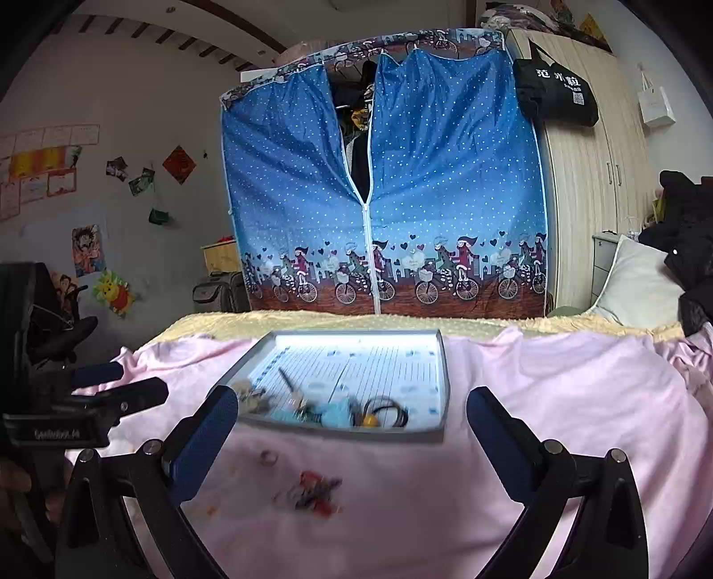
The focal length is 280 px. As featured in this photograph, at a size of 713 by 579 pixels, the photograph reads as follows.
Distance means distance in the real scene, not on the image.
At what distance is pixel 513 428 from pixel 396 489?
20.9 cm

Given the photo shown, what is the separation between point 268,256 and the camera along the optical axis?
1.331 m

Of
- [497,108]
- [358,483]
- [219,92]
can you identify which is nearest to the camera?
[358,483]

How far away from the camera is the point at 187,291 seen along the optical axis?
7.470 feet

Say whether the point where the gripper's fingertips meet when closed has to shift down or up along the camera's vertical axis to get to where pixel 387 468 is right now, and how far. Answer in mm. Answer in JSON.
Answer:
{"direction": "down", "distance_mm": 132}

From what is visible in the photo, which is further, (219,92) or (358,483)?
(219,92)

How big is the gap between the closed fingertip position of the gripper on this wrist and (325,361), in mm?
369

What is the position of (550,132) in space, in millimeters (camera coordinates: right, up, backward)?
(851, 768, -750)

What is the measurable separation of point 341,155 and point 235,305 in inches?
39.83

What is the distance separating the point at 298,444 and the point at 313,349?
24.7cm

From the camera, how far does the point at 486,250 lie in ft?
3.210

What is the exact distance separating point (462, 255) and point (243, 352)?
2.864 ft

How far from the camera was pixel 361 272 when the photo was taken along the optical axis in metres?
1.184

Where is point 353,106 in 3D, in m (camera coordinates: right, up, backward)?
(0.004, 0.921, -0.988)

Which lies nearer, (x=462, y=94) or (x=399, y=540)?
(x=399, y=540)

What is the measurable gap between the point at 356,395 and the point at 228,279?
138.4 centimetres

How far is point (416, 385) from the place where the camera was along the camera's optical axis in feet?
1.295

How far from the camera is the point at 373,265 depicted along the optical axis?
3.785 feet

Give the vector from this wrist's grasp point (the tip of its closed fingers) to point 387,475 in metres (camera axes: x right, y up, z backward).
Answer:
(0.035, -0.135, -0.118)

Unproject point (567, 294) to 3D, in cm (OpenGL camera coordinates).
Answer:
(98.3, 7.6, -97.1)

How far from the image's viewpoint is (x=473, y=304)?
107.2 centimetres

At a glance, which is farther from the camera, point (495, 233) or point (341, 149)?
point (341, 149)

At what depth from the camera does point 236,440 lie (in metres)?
0.318

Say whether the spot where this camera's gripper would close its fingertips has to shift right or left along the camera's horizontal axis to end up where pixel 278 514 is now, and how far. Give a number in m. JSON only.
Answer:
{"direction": "left", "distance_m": 0.070}

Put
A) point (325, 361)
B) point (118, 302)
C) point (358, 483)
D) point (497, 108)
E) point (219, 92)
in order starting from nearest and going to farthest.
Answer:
point (358, 483), point (325, 361), point (497, 108), point (118, 302), point (219, 92)

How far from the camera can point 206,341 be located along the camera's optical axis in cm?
51.8

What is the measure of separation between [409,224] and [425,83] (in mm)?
652
